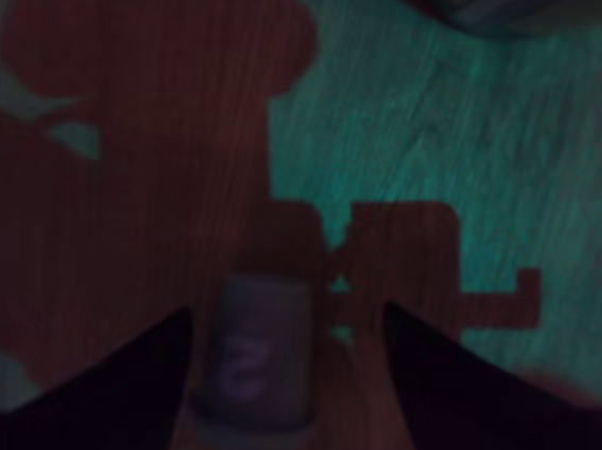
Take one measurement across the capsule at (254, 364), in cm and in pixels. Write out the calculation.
True size ≈ 3.0 cm
Edge pixels: (205, 364), (310, 364)
Apparent size = 310 - 205 = 105 px
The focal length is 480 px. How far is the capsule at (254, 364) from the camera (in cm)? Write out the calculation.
Distance from the camera = focal length * true size / apparent size = 480 * 3.0 / 105 = 13.7 cm
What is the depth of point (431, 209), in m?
0.14
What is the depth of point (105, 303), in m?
0.15
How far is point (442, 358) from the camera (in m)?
0.09
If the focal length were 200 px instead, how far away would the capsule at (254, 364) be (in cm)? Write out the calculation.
Distance from the camera = focal length * true size / apparent size = 200 * 3.0 / 105 = 5.7 cm
